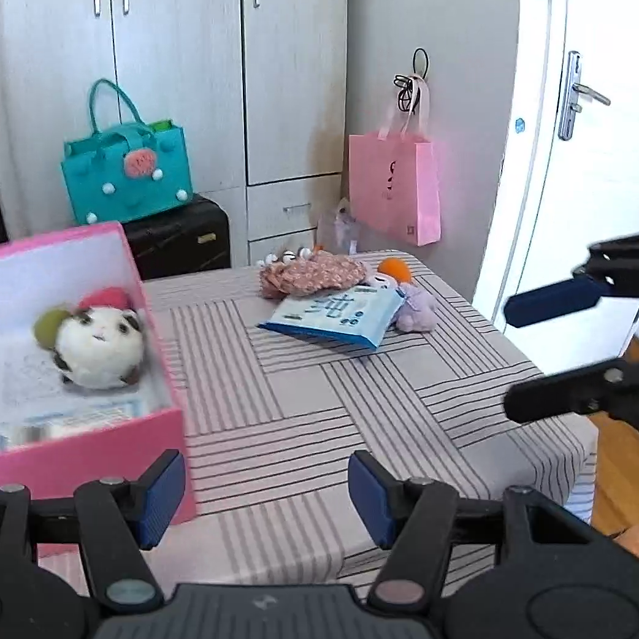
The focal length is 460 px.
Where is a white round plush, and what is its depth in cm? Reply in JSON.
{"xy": [97, 344], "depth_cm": 34.8}
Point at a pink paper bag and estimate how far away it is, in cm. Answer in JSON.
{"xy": [394, 186], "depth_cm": 107.6}
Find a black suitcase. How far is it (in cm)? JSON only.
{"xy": [186, 239], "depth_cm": 106.9}
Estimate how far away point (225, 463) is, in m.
0.339
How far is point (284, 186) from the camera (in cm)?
135.3
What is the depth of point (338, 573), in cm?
28.0
